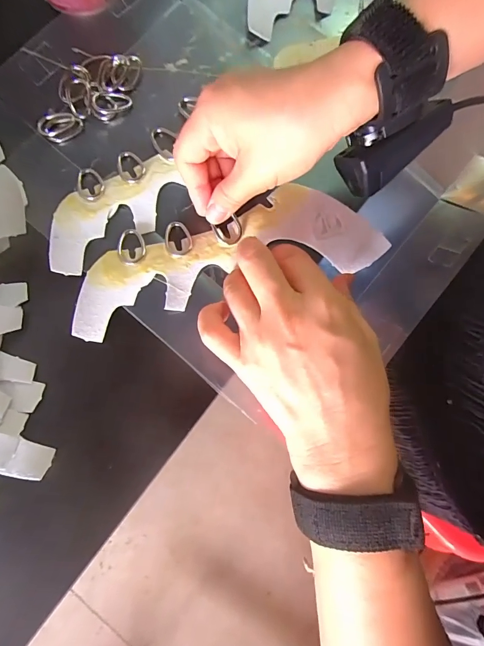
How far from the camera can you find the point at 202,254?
25.7 centimetres

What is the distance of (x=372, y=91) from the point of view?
0.179 meters

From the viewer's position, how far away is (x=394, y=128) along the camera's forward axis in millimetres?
214

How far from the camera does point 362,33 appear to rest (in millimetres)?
173

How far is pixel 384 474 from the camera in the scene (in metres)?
0.170

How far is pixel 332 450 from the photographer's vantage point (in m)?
0.172

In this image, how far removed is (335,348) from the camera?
17.8 cm

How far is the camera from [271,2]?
11.71 inches

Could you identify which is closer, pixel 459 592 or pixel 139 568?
pixel 459 592

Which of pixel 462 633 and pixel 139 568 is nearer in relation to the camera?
pixel 462 633

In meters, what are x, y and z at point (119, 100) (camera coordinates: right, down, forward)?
(-0.096, -0.174, 0.284)

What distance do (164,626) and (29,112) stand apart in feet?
3.503

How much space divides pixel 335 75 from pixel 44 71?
228mm

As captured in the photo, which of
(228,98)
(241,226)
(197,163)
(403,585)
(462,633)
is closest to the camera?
(403,585)

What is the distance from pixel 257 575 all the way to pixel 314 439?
0.924 m

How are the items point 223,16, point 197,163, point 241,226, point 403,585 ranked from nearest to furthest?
point 403,585 < point 197,163 < point 241,226 < point 223,16

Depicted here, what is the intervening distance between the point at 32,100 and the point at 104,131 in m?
0.058

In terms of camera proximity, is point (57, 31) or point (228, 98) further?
point (57, 31)

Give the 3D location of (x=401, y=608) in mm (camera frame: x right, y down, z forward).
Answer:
(72, 128, 162)

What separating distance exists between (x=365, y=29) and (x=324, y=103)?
34mm

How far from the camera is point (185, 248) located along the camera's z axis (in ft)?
0.847

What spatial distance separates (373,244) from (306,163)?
0.268 ft

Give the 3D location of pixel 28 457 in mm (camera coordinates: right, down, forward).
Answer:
(-134, 84, 227)
